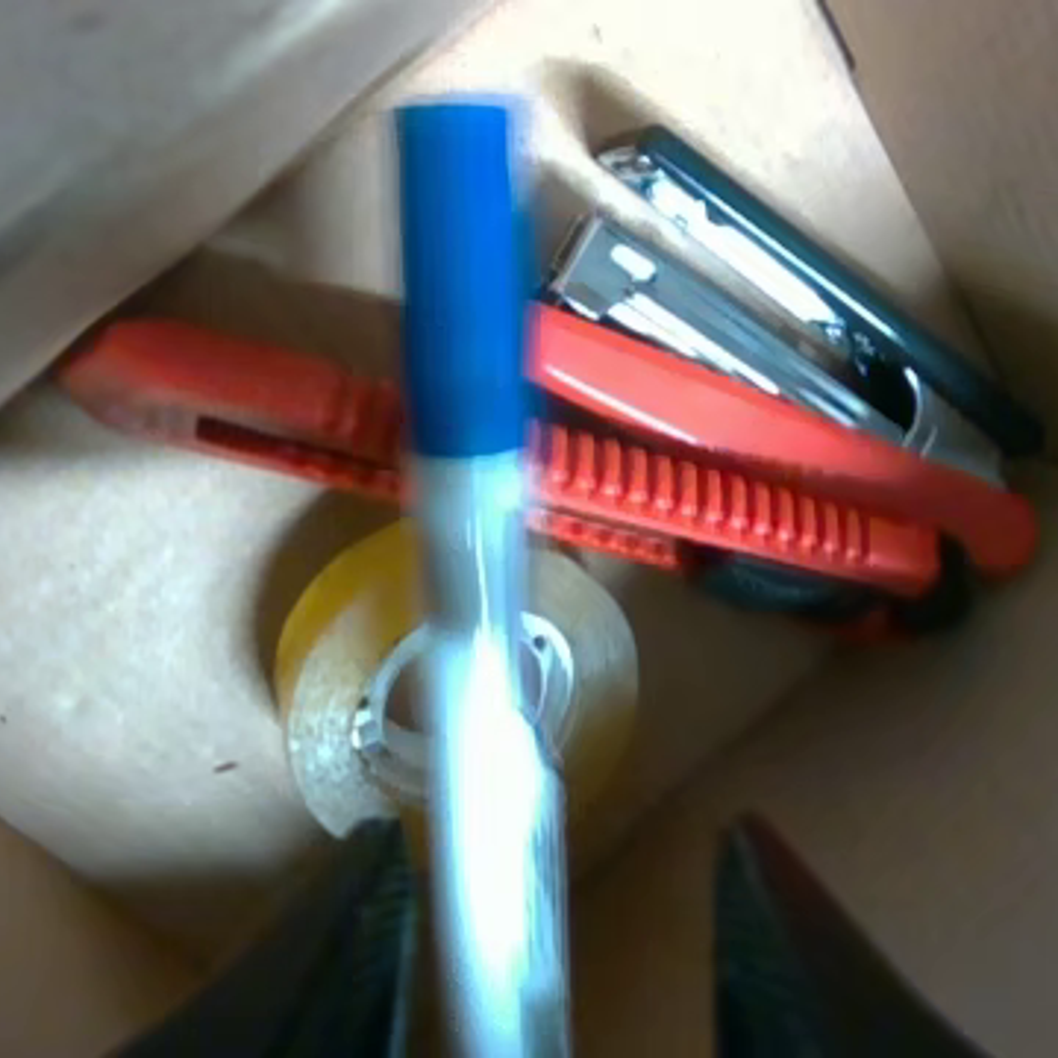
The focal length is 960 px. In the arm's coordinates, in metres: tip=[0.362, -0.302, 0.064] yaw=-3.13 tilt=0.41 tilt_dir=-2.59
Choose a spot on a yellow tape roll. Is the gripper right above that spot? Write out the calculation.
Yellow tape roll: at (348, 636)
Spot straight below the gripper: (414, 666)
Error right in the image ≈ -0.010 m
Error up in the image ≈ 0.006 m
Image right, in the arm's axes = (cos(yaw), sin(yaw)) = (cos(-3.13), sin(-3.13)) = (-1.000, -0.012)
Image up, in the arm's axes = (-sin(yaw), cos(yaw)) = (0.012, -1.000)
Move = error right × image right + error up × image up = -0.010 × (-1.000, -0.012) + 0.006 × (0.012, -1.000) = (0.010, -0.006) m
Goal = tip + move = (0.362, -0.302) + (0.010, -0.006) = (0.372, -0.308) m
Length of the move = √(0.010² + (-0.006)²) = 0.012 m
Lined up (within 0.02 m)? 0.012 < 0.02, so yes
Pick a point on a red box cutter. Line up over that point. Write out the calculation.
Red box cutter: at (700, 471)
Spot straight below the gripper: (414, 666)
Error right in the image ≈ 0.042 m
Error up in the image ≈ 0.030 m
Image right, in the arm's axes = (cos(yaw), sin(yaw)) = (cos(-3.13), sin(-3.13)) = (-1.000, -0.012)
Image up, in the arm's axes = (-sin(yaw), cos(yaw)) = (0.012, -1.000)
Move = error right × image right + error up × image up = 0.042 × (-1.000, -0.012) + 0.030 × (0.012, -1.000) = (-0.042, -0.031) m
Goal = tip + move = (0.362, -0.302) + (-0.042, -0.031) = (0.320, -0.333) m
Length of the move = √((-0.042)² + (-0.031)²) = 0.052 m
Lined up before moving (within 0.02 m)? 0.052 ≥ 0.02, so no
